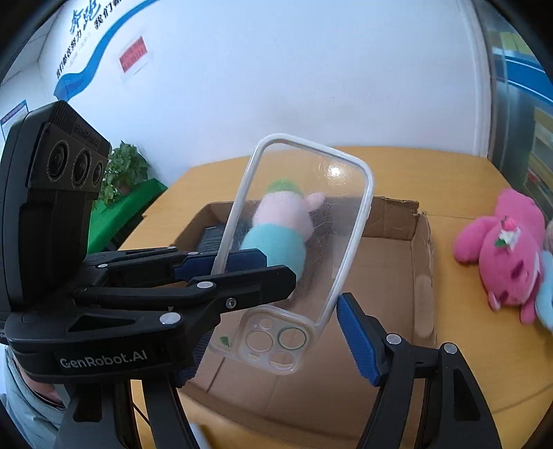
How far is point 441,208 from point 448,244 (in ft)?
0.388

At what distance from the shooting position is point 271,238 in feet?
0.458

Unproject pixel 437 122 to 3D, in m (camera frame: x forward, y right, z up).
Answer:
(0.496, 0.556, 0.406)

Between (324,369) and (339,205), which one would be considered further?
(324,369)

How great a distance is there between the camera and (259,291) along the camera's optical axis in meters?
0.110

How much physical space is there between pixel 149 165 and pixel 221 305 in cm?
135.9

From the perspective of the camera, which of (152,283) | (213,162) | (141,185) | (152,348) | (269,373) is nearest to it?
(152,348)

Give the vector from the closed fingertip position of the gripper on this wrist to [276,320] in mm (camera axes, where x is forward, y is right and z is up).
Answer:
(8, -2, -19)

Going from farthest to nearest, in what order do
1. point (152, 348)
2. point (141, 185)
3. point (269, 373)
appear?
1. point (141, 185)
2. point (269, 373)
3. point (152, 348)

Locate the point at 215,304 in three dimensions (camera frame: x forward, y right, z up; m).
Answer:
(0.091, -0.028, -0.029)

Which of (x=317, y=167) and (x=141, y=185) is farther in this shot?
(x=141, y=185)

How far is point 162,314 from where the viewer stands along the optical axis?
6.8cm

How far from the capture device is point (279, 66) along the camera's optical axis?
21.70 inches

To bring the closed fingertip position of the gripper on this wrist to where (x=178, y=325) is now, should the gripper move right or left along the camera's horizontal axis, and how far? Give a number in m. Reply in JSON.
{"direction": "left", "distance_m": 0.035}

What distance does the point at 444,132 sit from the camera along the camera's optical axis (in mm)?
506

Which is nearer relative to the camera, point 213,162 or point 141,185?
point 213,162

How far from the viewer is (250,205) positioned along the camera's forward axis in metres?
0.135

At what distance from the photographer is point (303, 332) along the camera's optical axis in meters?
0.135

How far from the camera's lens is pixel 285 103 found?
657 millimetres

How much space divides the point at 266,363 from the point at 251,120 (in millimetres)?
839

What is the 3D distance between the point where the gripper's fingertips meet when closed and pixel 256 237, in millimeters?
41

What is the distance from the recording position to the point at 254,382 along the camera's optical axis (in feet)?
0.825

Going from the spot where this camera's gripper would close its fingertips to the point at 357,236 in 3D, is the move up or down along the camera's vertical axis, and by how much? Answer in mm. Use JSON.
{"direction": "up", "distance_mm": 39}

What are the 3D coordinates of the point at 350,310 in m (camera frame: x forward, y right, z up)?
(0.111, 0.041, -0.040)

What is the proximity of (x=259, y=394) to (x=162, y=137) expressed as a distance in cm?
117.6

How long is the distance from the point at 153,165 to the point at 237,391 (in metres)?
1.292

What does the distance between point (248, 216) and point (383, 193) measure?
45.4cm
